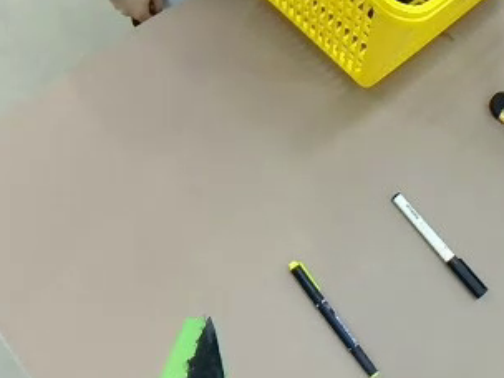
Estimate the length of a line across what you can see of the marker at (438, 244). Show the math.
Physical size ≈ 13.7 cm
Endpoints: (394, 195), (482, 294)
Size in pixels = sqrt((482 - 394)^2 + (294 - 195)^2) = 132 px
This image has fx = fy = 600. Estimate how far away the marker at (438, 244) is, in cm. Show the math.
Distance = focal length * physical size / size in pixels = 600 * 13.7 / 132 = 62.3 cm
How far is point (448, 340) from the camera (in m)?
0.563
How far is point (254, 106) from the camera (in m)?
0.642
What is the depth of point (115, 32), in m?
1.707
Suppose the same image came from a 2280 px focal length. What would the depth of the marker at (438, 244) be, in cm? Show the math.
Distance = focal length * physical size / size in pixels = 2280 * 13.7 / 132 = 236.6 cm
